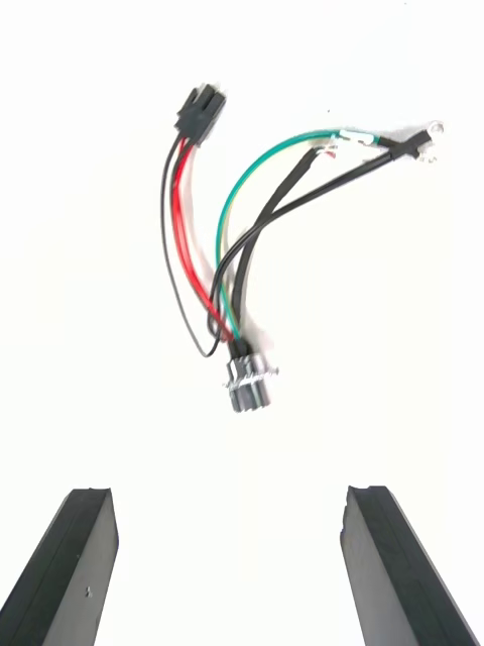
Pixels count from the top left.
Estimate how far from the lens the round metal socket at column 249, row 386 is. I need it in centimeters.
21.2 cm, roughly.

Where along the depth axis is the black plug at column 199, row 112, counting from the camera (centimeters)?
That's 17.9 cm.

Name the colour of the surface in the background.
The surface is white.

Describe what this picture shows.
A small wiring harness with several coloured wires and connectors lies on a plain white surface, with two dark gripper fingers at the bottom of the view.

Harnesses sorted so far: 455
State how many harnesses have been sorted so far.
455 harnesses have been sorted so far.

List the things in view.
A wiring harness with connectors, a white surface and two gripper fingers are in view.

